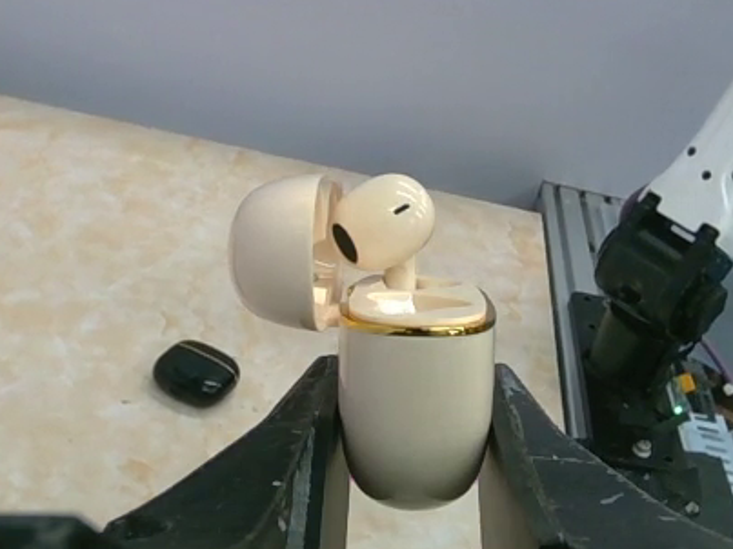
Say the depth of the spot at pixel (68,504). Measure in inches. 17.9 in
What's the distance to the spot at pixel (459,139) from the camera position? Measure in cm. 86.3 cm
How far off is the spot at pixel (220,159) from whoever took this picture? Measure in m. 0.806 m
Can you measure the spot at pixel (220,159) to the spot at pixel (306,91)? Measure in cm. 12.4 cm
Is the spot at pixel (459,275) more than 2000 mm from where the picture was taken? no
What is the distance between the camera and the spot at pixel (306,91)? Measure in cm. 85.3 cm
